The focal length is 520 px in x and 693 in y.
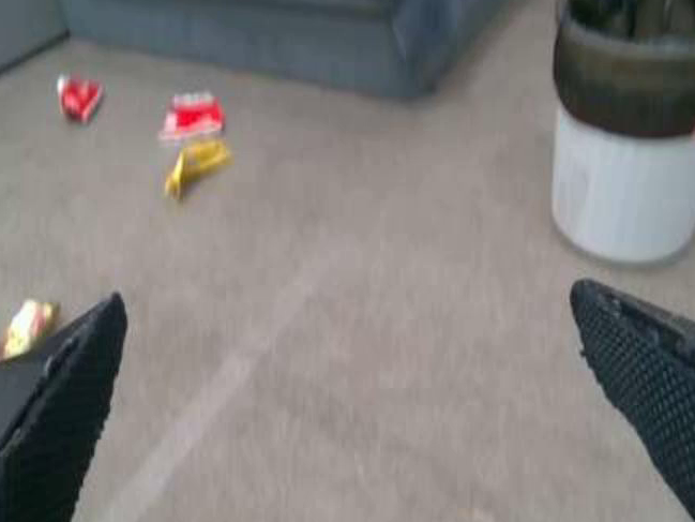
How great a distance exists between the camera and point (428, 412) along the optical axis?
67.6 cm

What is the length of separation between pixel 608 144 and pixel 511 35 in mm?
791

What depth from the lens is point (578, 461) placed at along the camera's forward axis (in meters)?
0.617

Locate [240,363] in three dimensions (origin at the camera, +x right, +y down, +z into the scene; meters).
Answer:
(-0.157, 0.113, 0.752)

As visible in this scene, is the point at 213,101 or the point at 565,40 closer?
the point at 565,40

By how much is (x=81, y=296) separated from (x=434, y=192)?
65.2 cm

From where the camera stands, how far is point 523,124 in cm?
113.3

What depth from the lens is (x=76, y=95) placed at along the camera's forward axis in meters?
1.366

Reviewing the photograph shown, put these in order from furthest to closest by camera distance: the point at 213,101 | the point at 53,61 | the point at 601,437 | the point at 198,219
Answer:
the point at 53,61 > the point at 213,101 > the point at 198,219 > the point at 601,437

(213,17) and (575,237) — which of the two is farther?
(213,17)

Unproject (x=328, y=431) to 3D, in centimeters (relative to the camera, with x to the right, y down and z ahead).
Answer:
(-2.6, 16.3, 66.6)

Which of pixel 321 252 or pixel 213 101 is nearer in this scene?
pixel 321 252

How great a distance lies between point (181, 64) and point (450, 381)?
47.73 inches

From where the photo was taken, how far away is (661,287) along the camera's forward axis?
2.539 feet

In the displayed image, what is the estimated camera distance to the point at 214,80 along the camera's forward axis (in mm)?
1459

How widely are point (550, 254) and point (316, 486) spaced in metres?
0.475

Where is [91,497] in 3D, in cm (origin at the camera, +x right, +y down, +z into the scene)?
(-31.7, 22.0, 61.6)

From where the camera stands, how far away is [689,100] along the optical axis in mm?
674

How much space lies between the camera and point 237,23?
1.408m

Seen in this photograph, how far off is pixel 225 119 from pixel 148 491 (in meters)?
0.816

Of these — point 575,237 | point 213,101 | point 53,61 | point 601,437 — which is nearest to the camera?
point 601,437

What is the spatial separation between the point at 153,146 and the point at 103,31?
0.751m

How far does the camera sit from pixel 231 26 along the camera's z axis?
56.02 inches
